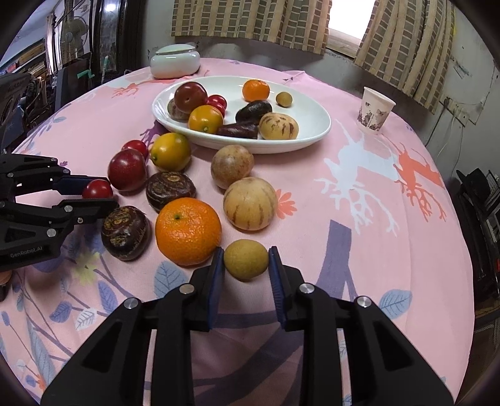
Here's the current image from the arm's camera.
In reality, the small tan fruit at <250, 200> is four centimetres wide.
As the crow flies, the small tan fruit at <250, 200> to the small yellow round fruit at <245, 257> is four centimetres.
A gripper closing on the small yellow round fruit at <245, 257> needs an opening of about three centimetres.
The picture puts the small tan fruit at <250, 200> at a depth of thirteen centimetres.
